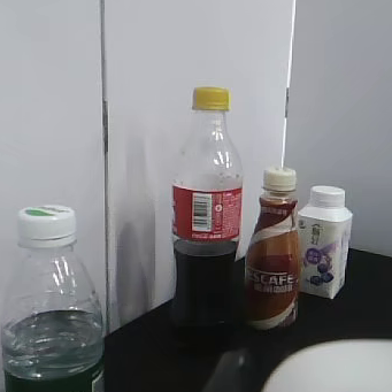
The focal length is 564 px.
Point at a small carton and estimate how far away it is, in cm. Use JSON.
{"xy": [323, 243], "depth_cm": 66.0}
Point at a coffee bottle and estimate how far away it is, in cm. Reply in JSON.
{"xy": [274, 257], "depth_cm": 56.2}
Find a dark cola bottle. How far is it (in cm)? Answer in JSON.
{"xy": [207, 216], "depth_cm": 48.6}
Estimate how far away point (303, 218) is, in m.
0.665
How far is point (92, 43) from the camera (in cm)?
47.2
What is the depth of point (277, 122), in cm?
83.9
